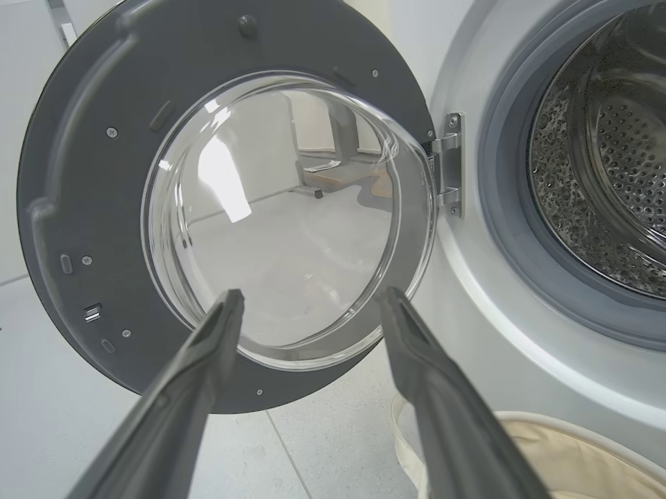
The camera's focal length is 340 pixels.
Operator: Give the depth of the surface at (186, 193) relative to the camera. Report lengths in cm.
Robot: Looks like 28.9 cm.
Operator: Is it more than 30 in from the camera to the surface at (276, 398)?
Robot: no
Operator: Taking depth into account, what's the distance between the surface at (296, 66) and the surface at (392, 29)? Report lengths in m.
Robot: Just about 0.219 m.
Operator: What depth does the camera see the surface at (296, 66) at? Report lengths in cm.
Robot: It's 30.9 cm away.
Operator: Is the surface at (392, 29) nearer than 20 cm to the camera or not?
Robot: no
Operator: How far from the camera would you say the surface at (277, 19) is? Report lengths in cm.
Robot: It's 28.6 cm away.
